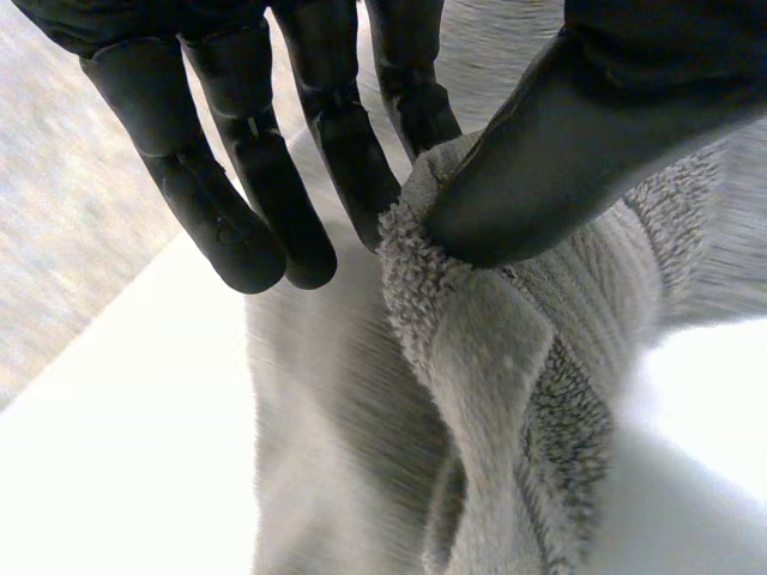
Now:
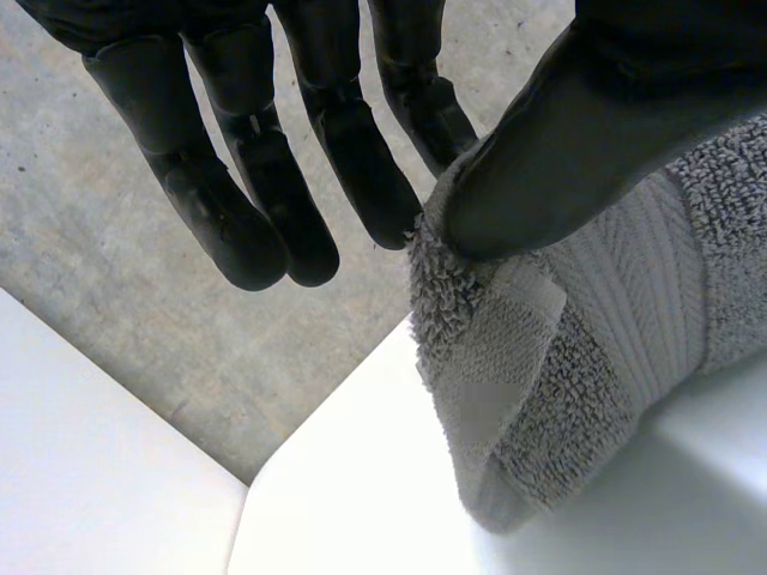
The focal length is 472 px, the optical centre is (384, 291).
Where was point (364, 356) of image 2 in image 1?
[90, 330]
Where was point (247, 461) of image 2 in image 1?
out of view
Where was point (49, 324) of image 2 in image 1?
out of view
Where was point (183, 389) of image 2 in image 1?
out of view
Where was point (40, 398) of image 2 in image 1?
out of view
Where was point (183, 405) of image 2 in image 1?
out of view
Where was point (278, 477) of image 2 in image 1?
out of view
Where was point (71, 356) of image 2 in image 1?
out of view
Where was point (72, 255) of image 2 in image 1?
out of view
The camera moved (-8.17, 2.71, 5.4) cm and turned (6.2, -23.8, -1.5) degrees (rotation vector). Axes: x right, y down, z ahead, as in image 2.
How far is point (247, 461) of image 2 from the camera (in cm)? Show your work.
In image 1: out of view, so can't triangulate
Depth: about 64.3 cm
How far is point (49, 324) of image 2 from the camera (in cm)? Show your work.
In image 1: out of view, so can't triangulate
Depth: about 58.5 cm
